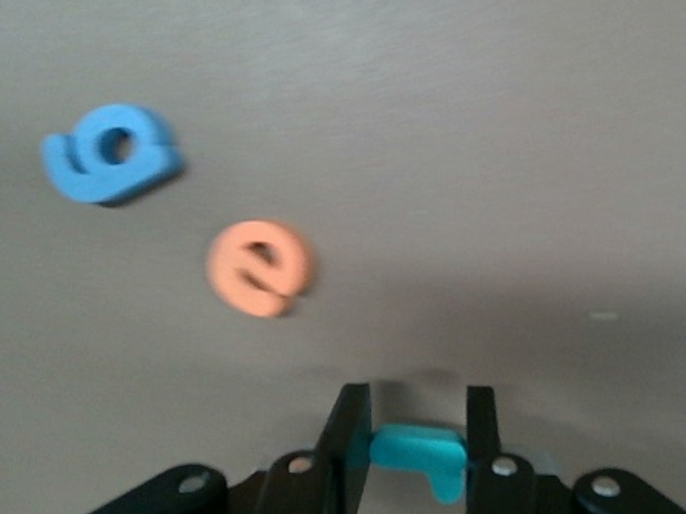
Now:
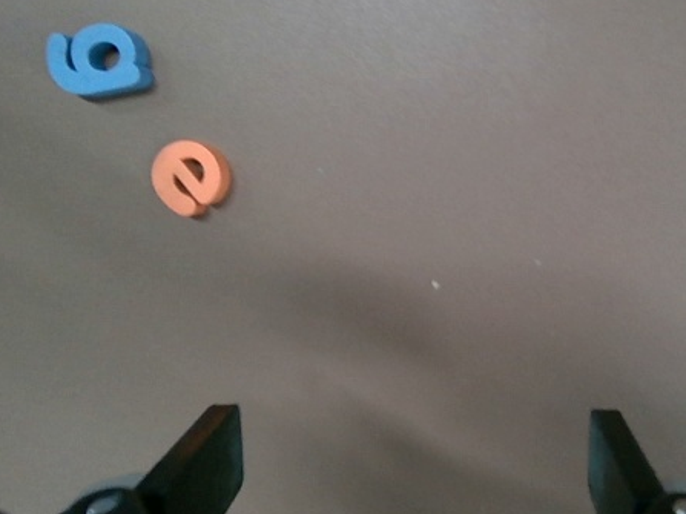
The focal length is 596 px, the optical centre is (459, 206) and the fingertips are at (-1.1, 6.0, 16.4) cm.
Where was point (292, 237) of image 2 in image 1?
[406, 305]
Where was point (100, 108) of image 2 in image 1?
[125, 211]
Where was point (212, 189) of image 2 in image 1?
[292, 274]
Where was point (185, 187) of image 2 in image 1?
[257, 280]
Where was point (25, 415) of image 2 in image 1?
out of view
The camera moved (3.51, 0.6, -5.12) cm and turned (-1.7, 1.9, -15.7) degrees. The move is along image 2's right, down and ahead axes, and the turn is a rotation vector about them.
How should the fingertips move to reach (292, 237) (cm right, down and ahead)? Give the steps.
Match in image 1: (406, 305)
Lens distortion: small
Corrected for the turn = (406, 305) rotated by (1.7, -1.9, 15.7) degrees = (364, 267)
Parallax in x = 364 - 292 = 72 px
Pixels from centre = 364 - 459 = -95 px
Depth = (focal length * move right - pixels from centre * move ahead) / parallax = (596 * 3.51 - (-95) * (-5.12)) / 72 = (2091.96 - 486.4) / 72 = 1605.56 / 72 = 22.3 cm
Right of the camera = (x - centre x) * depth / focal length = (292 - 459) * 22.3 / 596 = -6.2 cm
Down from the camera = (y - centre y) * depth / focal length = (237 - 206) * 22.3 / 596 = 1.2 cm
From the fingertips = (right, down, depth) - fingertips = (-6.2, 1.2, 22.3) - (-1.1, 6.0, 16.4) = (-5.1, -4.8, 5.9) cm
Would the fingertips close on that exact spot? no
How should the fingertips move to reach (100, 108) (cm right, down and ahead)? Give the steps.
Match in image 1: (125, 211)
Lens distortion: small, but the point shifts too little to triangulate reliably
Estimated depth ~ 22.0 cm
Right of the camera ~ -13.4 cm
Down from the camera ~ -3.7 cm
From the fingertips = (right, down, depth) - fingertips = (-13.4, -3.7, 22.0) - (-1.1, 6.0, 16.4) = (-12.3, -9.7, 5.6) cm
Would the fingertips close on that exact spot? no
